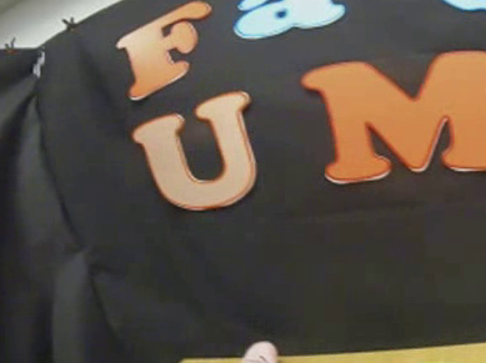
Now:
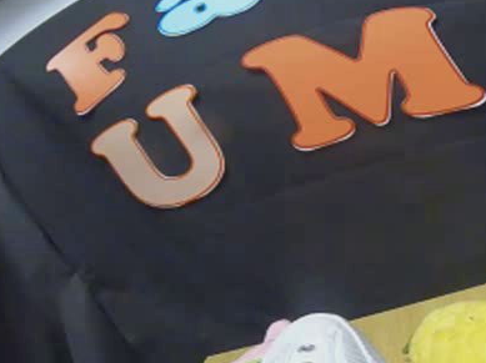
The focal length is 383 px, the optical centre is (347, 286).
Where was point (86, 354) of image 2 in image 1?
[71, 325]
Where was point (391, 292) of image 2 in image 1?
[381, 334]
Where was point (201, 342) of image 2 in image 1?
[182, 343]
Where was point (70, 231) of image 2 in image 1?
[82, 203]
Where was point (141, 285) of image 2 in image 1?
[138, 273]
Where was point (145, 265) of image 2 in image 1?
[146, 255]
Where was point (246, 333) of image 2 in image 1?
[228, 344]
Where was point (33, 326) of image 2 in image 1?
[25, 285]
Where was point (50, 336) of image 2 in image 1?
[40, 299]
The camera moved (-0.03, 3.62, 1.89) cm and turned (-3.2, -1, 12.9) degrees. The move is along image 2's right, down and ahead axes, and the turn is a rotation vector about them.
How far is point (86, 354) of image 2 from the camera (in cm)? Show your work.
Same point in image 1: (71, 325)
Lens distortion: too large to triangulate
Depth by eye ≈ 73.8 cm
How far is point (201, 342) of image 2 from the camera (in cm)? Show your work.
Same point in image 1: (182, 343)
Lens distortion: too large to triangulate
Depth by eye ≈ 83.6 cm
